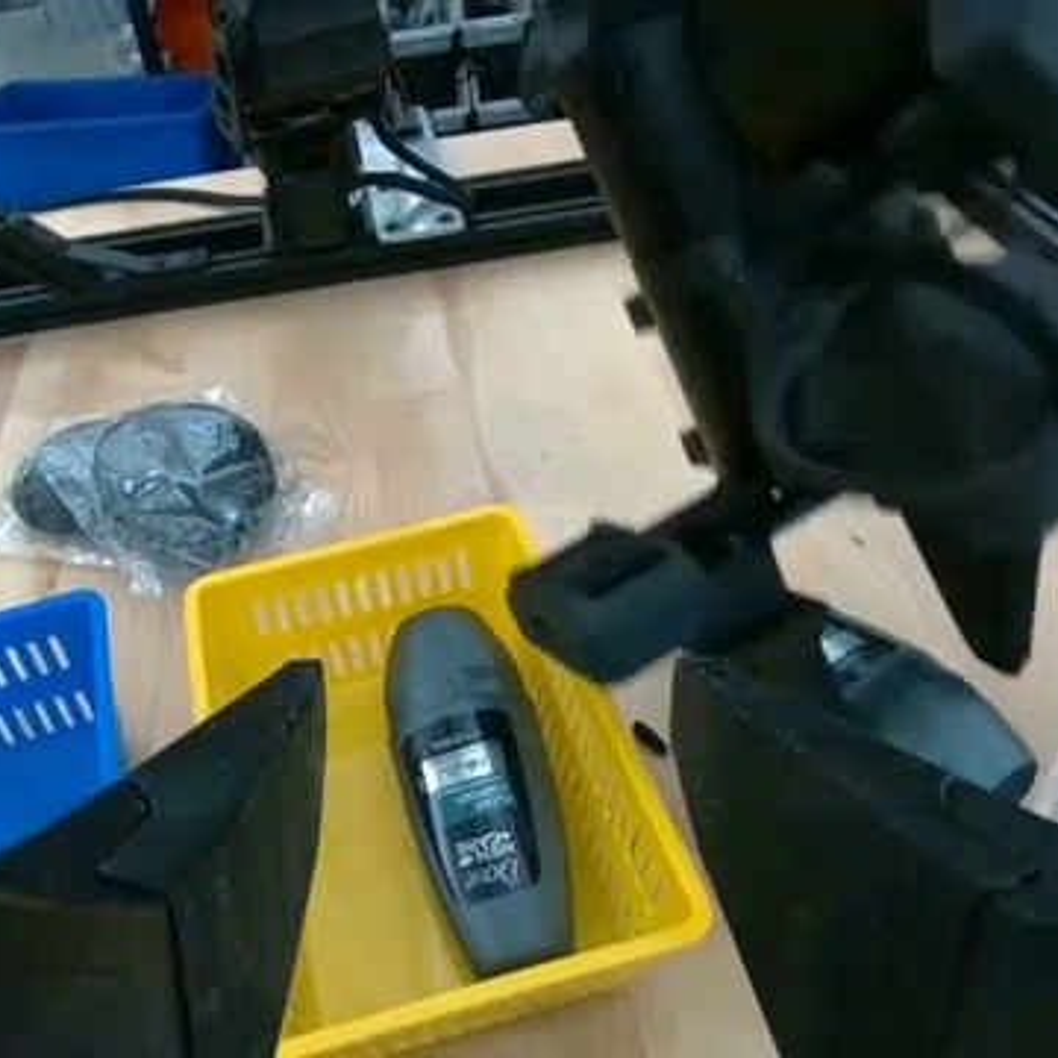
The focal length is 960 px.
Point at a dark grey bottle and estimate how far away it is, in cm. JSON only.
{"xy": [462, 792], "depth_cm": 26.9}
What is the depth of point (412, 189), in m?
0.557
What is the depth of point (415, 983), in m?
0.268
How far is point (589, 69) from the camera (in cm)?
21.0
